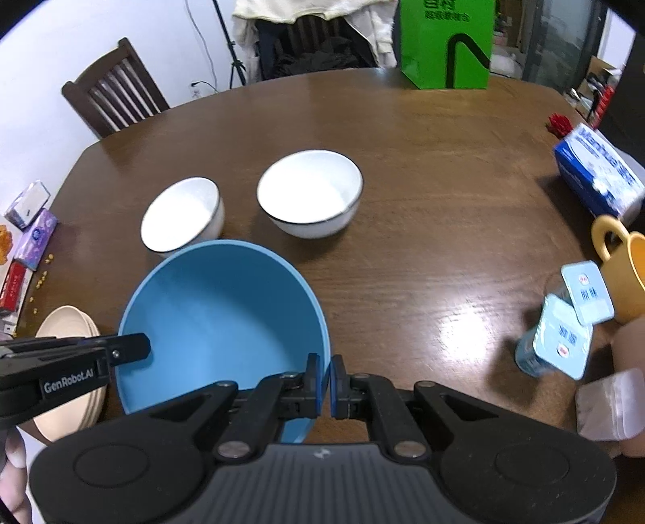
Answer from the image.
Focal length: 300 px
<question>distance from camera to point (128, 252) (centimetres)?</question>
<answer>Point (128, 252) has a depth from the camera of 39.4 cm.</answer>
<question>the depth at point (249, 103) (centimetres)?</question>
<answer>Point (249, 103) is at a depth of 52.7 cm.</answer>
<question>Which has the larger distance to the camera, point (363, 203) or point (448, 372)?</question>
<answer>Given point (363, 203) and point (448, 372), the farther one from the lens is point (363, 203).</answer>
